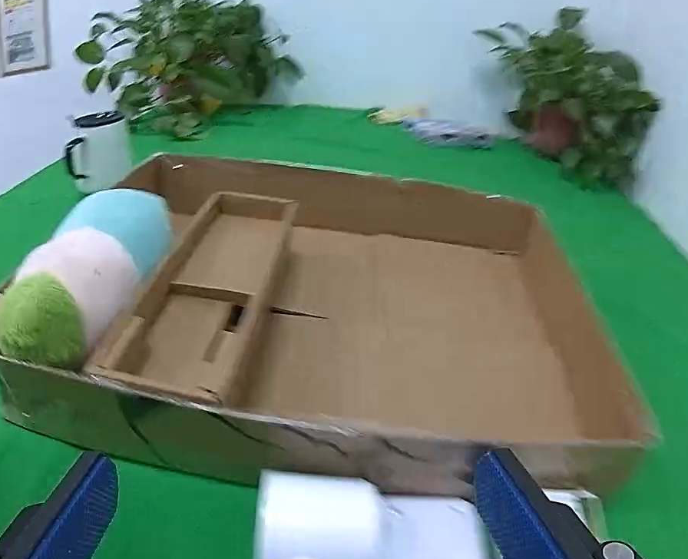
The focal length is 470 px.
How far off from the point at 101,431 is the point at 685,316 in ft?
2.242

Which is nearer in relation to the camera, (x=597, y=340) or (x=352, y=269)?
(x=597, y=340)

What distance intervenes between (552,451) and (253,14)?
46.19 inches

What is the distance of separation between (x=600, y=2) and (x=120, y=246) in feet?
4.342

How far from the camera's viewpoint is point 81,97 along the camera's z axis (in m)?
1.229

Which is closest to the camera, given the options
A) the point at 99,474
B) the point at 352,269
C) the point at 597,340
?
the point at 99,474

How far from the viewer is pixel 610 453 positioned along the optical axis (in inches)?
8.88

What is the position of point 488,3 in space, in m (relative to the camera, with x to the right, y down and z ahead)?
(0.391, -0.720, 1.043)

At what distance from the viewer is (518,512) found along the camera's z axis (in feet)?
0.278

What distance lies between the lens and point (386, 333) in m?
0.405

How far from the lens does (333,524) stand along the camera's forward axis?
0.655 ft

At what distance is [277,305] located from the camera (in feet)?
1.382

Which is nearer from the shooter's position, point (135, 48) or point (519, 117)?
point (135, 48)

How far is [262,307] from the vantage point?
13.32 inches

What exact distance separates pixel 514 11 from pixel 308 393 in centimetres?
116.7

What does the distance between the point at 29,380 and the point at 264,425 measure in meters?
0.140

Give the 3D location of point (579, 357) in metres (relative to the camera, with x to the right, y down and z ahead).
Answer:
(0.203, 0.062, 0.367)

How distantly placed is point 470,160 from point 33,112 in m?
1.340

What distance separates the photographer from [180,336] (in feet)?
1.000

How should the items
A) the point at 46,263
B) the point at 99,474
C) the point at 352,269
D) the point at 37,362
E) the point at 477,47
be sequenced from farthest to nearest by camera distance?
the point at 477,47 → the point at 352,269 → the point at 46,263 → the point at 37,362 → the point at 99,474

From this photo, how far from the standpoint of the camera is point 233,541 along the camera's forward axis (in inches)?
9.18

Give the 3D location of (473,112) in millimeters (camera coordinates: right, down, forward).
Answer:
(360, -458, 1212)

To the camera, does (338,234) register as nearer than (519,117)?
Yes
